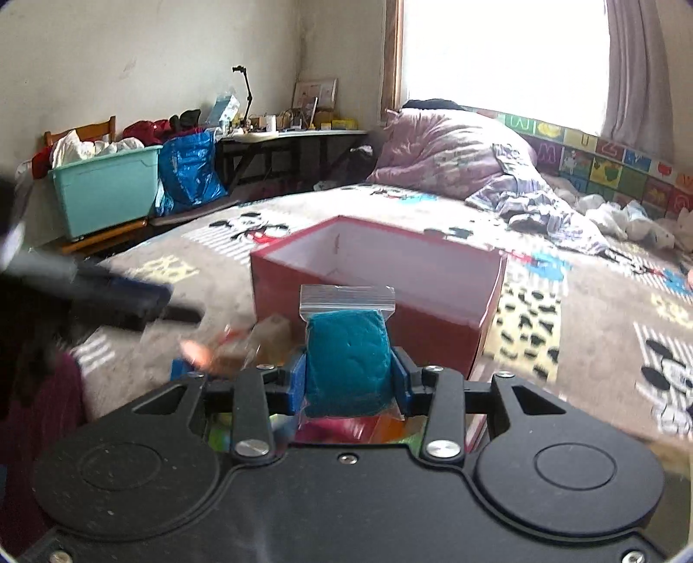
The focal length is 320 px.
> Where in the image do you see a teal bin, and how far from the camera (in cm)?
(108, 190), 97.4 centimeters
